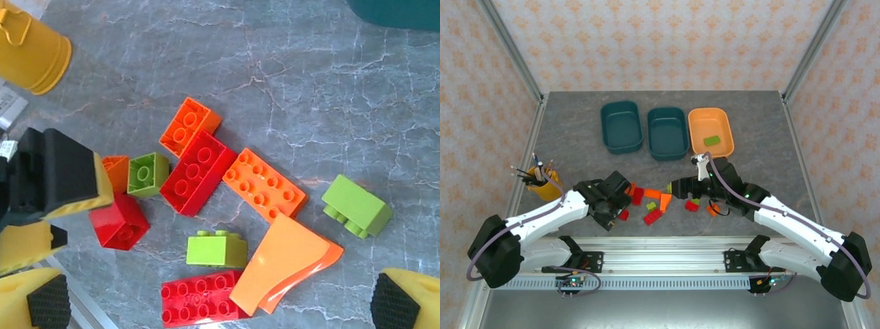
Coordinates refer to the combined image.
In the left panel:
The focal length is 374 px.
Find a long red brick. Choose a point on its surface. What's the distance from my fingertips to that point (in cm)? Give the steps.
Where the fingertips would meet: pixel (220, 285), depth: about 9.3 cm
Long red brick: pixel (201, 296), depth: about 26.0 cm
Forward = object depth - fingertip depth = 26.0 - 9.3 = 16.7 cm
Right of the fingertips: about -1.2 cm
Down from the fingertips: about 7.1 cm
Straight-line distance = sqrt(forward^2 + right^2 + down^2) = sqrt(16.7^2 + (-1.2)^2 + 7.1^2) = 18.2 cm
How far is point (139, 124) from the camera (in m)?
0.382
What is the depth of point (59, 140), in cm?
25.1
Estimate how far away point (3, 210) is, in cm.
22.0
